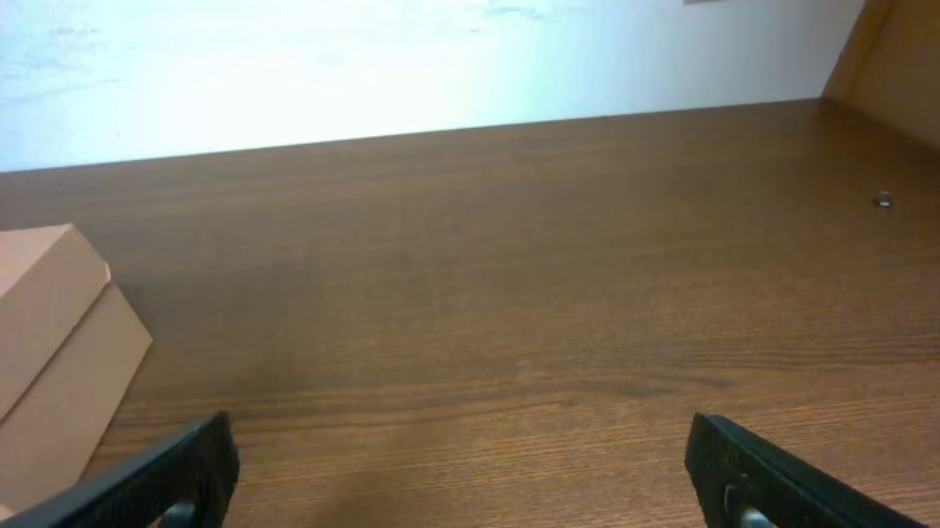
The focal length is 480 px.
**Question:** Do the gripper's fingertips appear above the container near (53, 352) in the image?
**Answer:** no

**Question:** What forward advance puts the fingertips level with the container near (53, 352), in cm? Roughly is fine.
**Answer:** 13 cm

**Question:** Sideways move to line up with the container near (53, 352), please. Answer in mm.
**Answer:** 215 mm to the left

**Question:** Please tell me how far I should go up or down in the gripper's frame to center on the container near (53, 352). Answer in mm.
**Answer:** 74 mm down

